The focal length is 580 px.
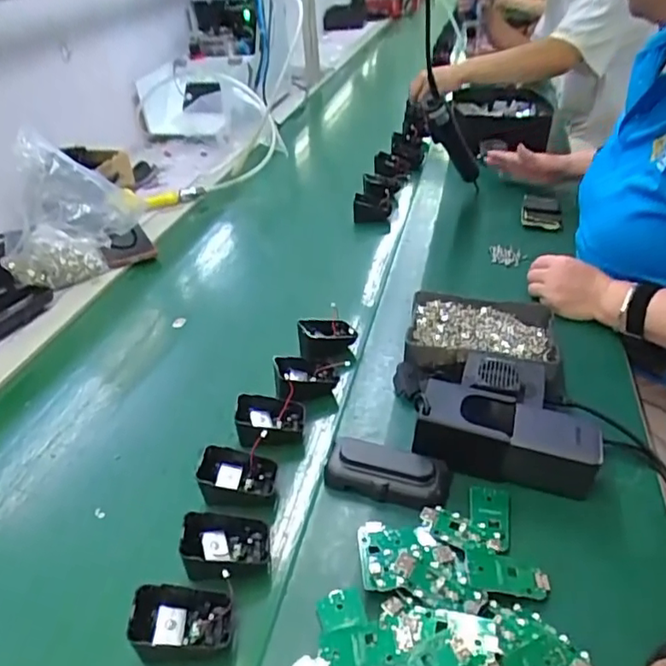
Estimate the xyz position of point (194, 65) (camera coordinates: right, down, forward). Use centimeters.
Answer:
(-35.3, -68.2, 148.9)

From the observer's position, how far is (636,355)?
706 millimetres

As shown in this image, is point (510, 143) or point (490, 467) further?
point (510, 143)

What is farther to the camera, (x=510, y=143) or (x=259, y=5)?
(x=259, y=5)

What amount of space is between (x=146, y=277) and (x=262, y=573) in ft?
2.065

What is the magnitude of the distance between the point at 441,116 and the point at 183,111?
79.3cm

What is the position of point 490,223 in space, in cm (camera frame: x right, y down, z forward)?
(27.3, -19.0, 101.5)

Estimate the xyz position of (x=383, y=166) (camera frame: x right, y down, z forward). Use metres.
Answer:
(0.097, -0.317, 1.117)

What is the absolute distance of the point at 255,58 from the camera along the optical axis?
1502 mm

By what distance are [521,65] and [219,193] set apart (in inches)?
39.99

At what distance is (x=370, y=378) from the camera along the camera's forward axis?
64.0 centimetres

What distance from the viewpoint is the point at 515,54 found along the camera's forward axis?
154.3 centimetres

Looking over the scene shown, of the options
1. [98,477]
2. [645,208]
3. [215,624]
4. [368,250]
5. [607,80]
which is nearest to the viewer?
[215,624]

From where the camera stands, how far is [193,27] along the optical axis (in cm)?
157.7

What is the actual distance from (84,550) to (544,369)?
18.90 inches

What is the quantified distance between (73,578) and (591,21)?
172.7cm

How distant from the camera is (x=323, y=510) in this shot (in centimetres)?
50.5

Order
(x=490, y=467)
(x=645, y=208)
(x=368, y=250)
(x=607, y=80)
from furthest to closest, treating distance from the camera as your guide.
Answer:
(x=607, y=80) > (x=368, y=250) > (x=645, y=208) > (x=490, y=467)

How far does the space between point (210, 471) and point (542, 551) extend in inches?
11.65

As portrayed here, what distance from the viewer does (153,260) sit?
0.949 metres

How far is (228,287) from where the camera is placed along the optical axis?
1138mm

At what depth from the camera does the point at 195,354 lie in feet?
3.973

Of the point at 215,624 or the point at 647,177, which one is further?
the point at 647,177
